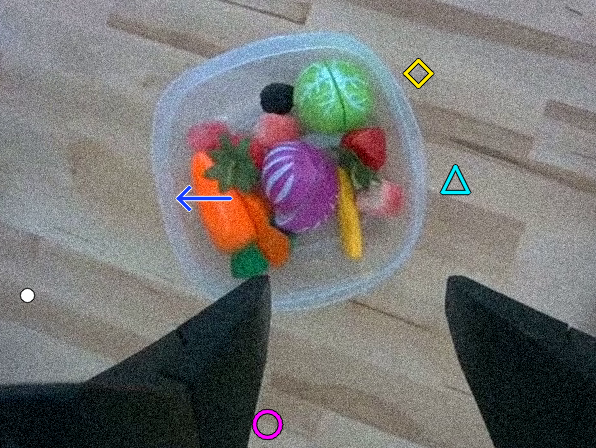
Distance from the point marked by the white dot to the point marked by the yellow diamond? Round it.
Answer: roughly 0.36 meters
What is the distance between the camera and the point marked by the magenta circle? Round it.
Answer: roughly 0.32 meters
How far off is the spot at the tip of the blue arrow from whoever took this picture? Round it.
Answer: roughly 0.33 meters
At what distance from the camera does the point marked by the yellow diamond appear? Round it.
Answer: roughly 0.29 meters
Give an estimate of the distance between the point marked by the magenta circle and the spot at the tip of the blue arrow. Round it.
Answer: roughly 0.19 meters
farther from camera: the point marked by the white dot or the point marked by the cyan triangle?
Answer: the point marked by the white dot
